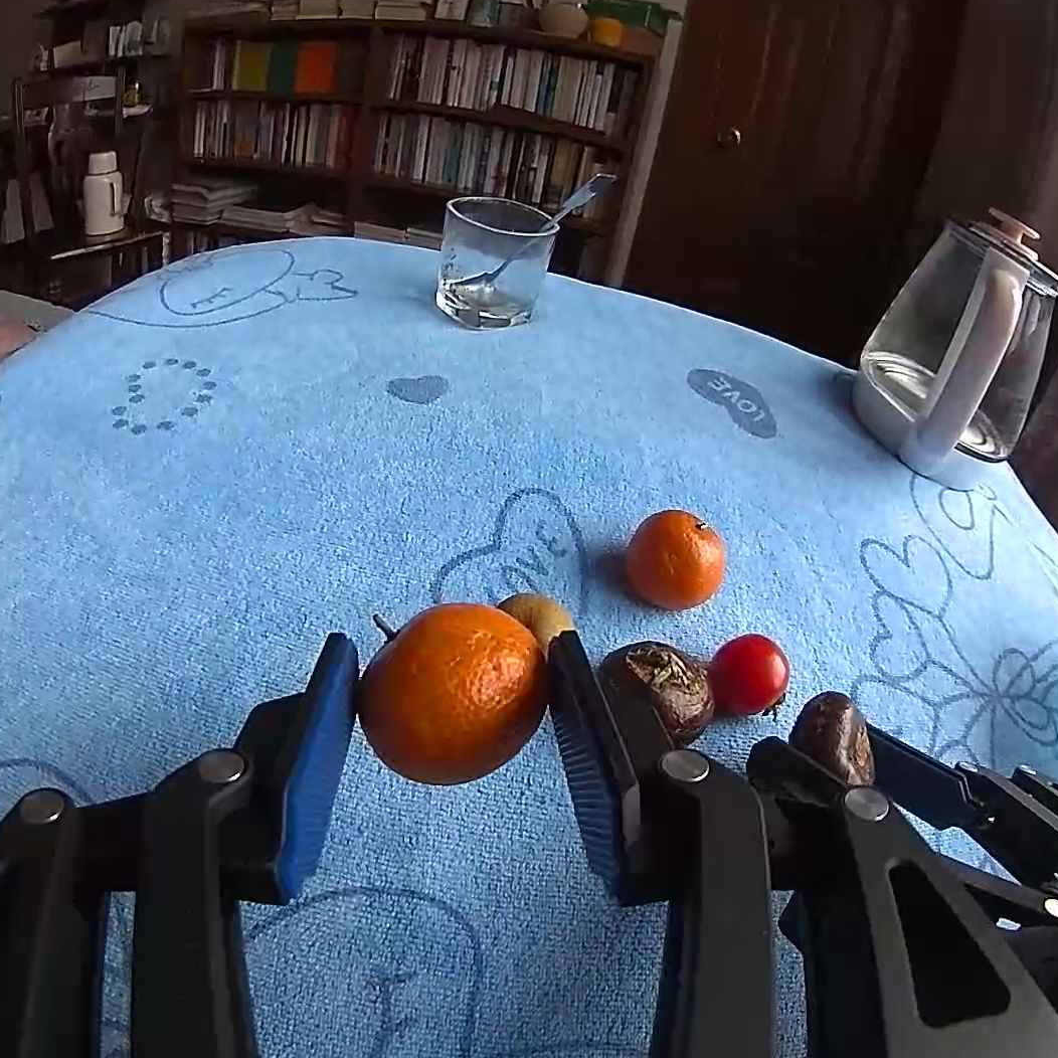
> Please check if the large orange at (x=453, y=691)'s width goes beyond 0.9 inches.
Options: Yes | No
Yes
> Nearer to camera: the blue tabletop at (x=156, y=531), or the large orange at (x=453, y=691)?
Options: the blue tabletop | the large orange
the large orange
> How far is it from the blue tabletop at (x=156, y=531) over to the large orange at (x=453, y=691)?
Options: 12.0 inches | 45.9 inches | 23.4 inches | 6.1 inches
6.1 inches
